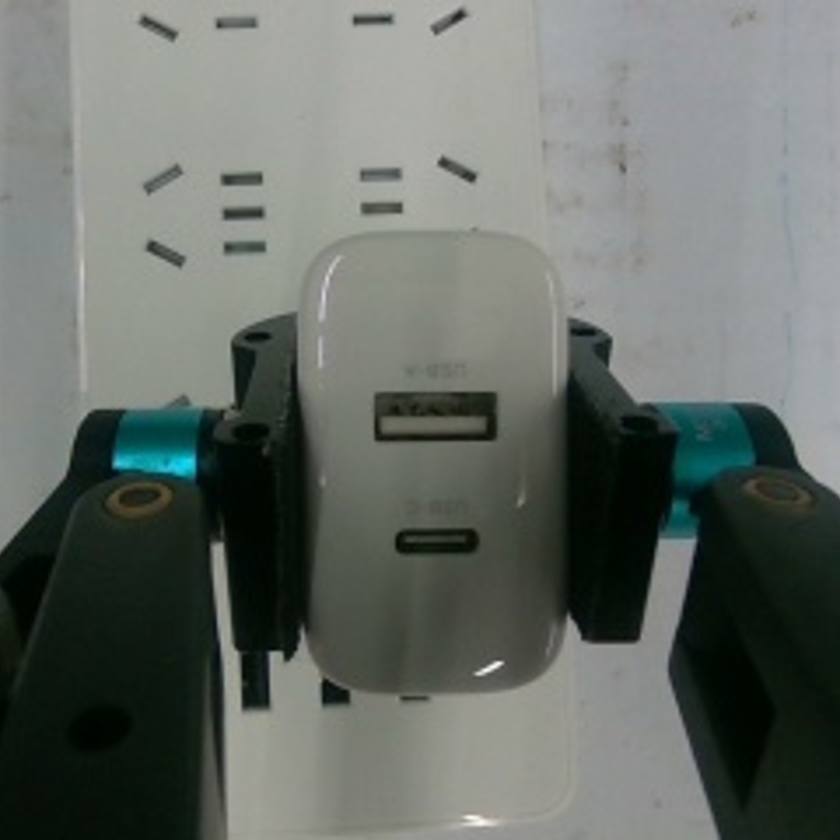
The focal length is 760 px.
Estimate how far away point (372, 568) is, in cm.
9.7
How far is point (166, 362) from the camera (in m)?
0.14
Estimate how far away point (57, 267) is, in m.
0.17
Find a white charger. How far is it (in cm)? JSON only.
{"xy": [432, 365], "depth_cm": 9.5}
